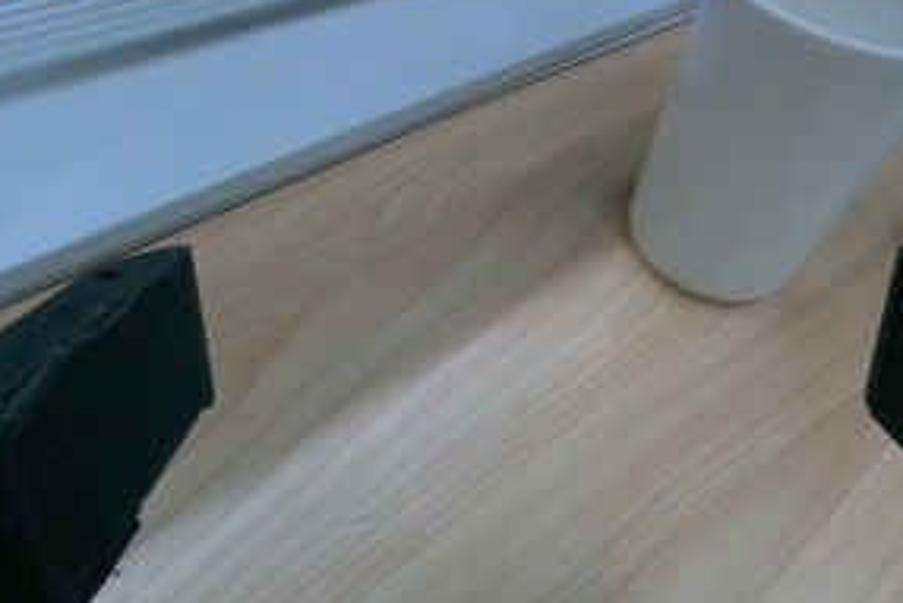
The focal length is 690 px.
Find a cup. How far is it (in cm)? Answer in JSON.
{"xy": [784, 77], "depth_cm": 17.8}
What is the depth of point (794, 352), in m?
0.237
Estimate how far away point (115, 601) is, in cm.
15.6
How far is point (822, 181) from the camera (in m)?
0.198
